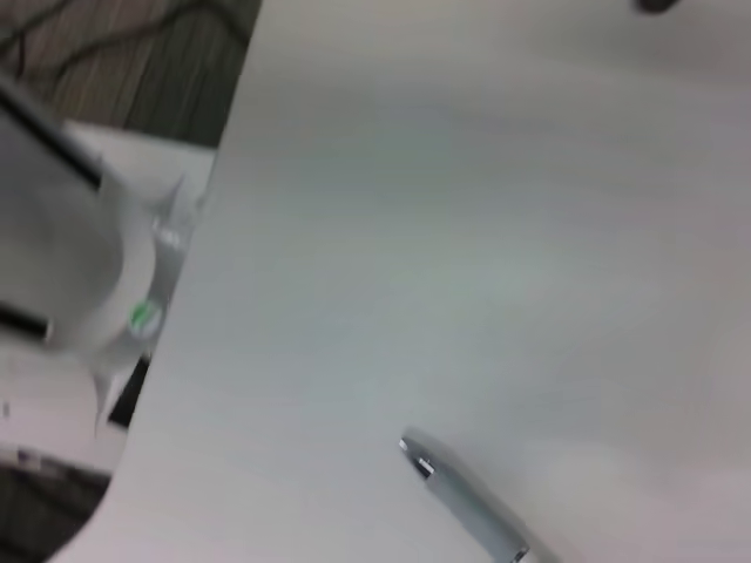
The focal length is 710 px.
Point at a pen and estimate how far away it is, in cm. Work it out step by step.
Pixel: (486, 527)
Edge pixels: (454, 515), (477, 493)
Size in the image = sqrt((477 - 454)^2 + (515 - 493)^2) = 32 px
Real size: about 1.1 cm
Depth = focal length * real size / size in the image = 710 * 1.1 / 32 = 24.4 cm
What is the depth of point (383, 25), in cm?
31.5
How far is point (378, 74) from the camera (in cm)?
30.8
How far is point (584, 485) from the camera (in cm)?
25.0
